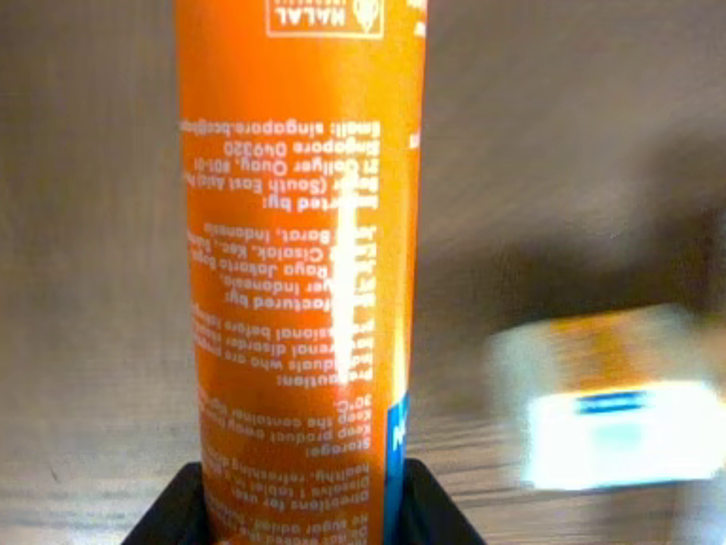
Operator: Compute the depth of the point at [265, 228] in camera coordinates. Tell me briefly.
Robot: Around 6.4 centimetres.
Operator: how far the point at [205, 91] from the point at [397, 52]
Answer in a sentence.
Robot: I'd say 2.1 centimetres.
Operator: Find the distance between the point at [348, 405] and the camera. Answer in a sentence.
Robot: It's roughly 7.0 centimetres from the lens.
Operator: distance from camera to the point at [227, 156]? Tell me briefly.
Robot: Maybe 6.4 centimetres.
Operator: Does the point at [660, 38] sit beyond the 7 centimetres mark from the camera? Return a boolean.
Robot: true
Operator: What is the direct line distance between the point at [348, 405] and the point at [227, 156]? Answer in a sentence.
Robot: My estimate is 3.1 centimetres.
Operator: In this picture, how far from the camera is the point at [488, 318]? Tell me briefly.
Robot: Maybe 17.5 centimetres.
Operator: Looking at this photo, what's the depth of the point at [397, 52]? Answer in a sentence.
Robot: It's about 6.5 centimetres away.
